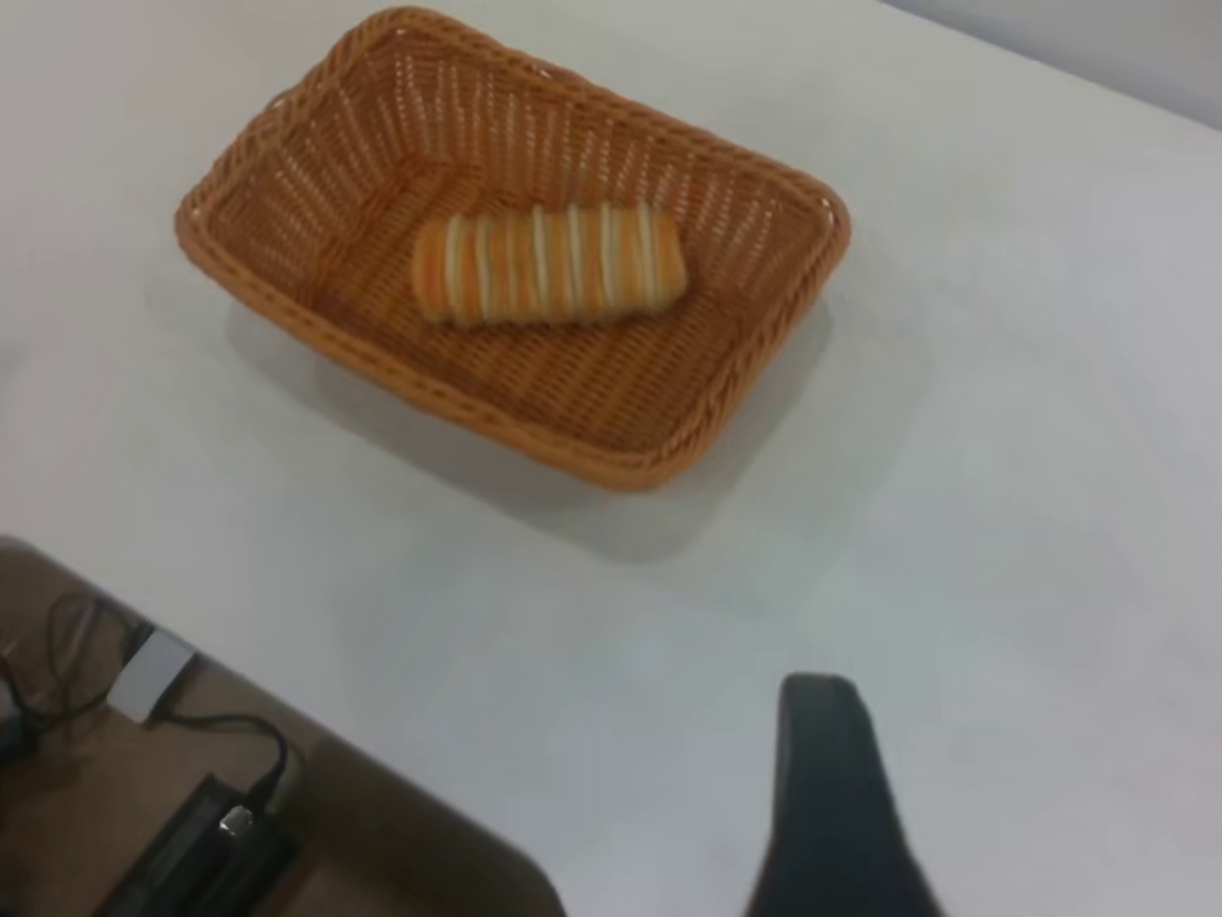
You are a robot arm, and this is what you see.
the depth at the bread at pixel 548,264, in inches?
23.6 in

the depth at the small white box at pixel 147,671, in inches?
57.6 in

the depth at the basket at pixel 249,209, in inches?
23.6 in

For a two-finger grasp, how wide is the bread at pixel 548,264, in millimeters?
60 mm

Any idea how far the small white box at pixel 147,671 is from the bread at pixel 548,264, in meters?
1.079 m

